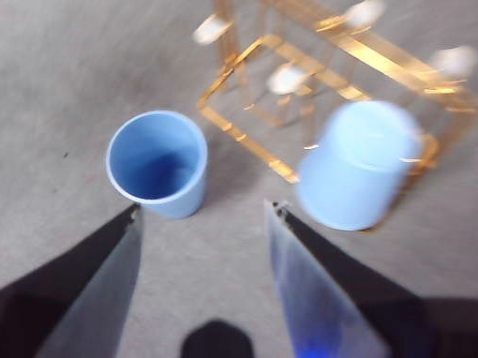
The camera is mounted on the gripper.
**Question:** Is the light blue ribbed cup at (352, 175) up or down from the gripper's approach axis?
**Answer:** Down

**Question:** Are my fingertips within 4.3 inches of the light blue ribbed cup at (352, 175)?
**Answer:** Nope

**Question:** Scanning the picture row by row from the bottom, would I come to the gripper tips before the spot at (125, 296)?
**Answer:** Nope

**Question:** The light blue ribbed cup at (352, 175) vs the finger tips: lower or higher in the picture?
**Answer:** Higher

